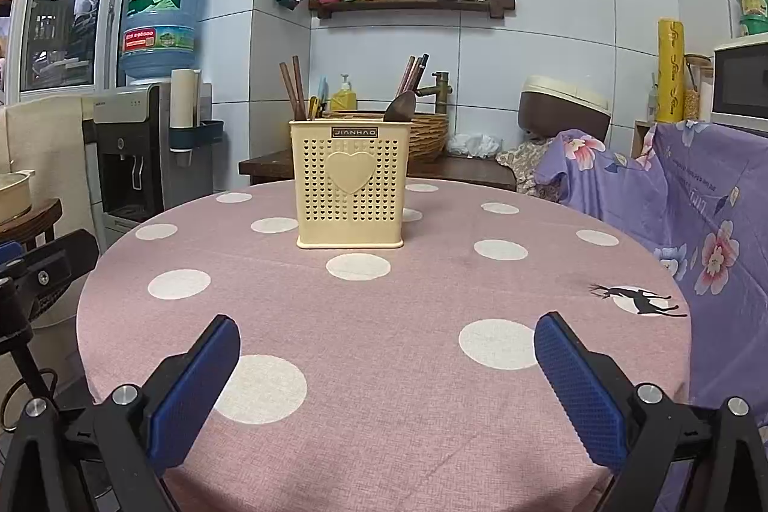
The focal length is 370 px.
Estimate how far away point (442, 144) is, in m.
1.07
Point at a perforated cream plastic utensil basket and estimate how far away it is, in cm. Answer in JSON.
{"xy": [350, 164], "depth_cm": 42.1}
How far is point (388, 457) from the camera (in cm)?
16.8
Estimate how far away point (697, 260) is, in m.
0.61
